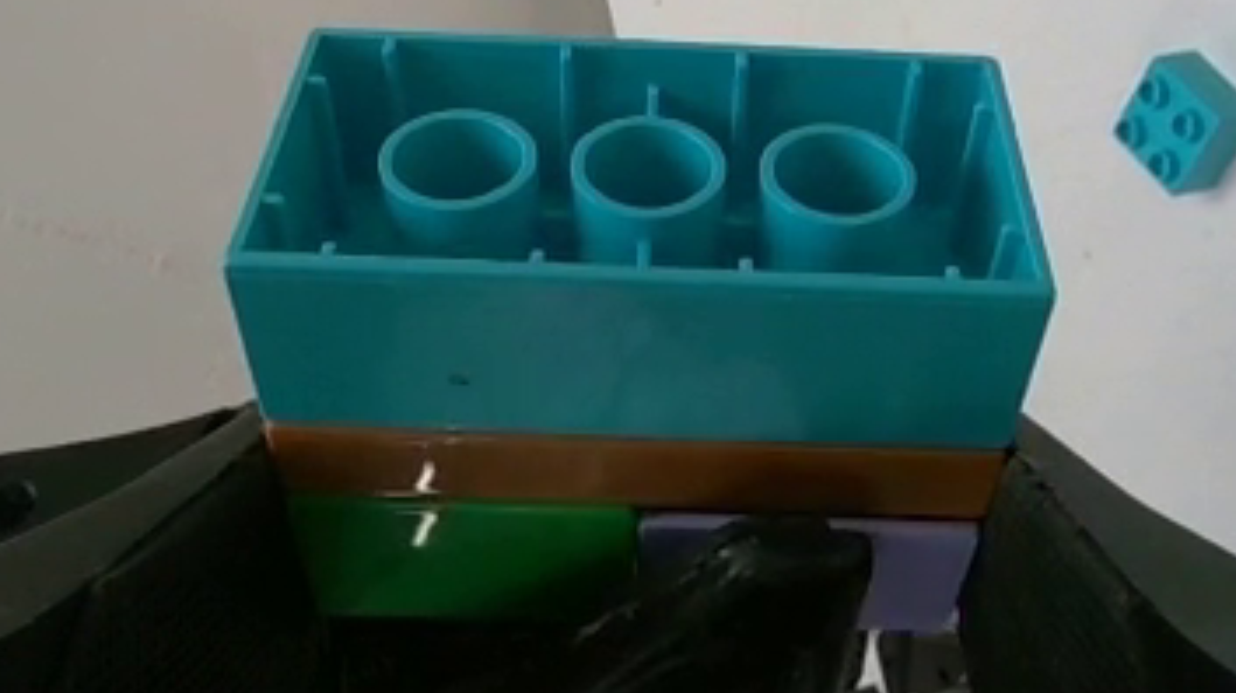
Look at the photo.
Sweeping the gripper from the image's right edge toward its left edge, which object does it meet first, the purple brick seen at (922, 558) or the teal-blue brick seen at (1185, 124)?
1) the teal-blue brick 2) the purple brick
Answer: 1)
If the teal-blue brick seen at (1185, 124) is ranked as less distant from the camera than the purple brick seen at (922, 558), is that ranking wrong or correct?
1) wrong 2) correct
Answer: 1)
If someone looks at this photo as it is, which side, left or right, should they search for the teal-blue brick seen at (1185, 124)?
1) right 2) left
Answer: 1)
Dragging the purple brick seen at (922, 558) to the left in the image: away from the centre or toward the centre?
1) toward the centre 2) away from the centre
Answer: 1)
